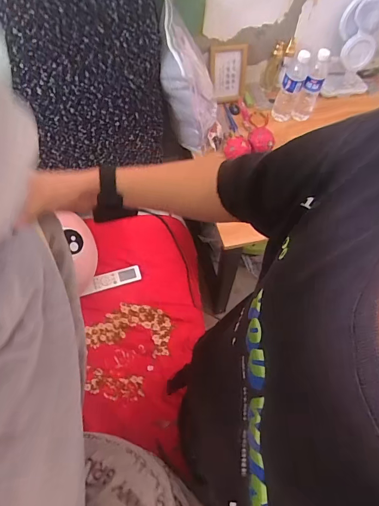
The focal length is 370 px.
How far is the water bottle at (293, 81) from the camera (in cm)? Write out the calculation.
Edges: (305, 49), (277, 121)
True span ≈ 23.8 cm
Apparent span = √((305 - 277)² + (121 - 49)²) = 77 px
Depth = focal length · true span / apparent span = 370 · 23.8 / 77 = 114.4 cm
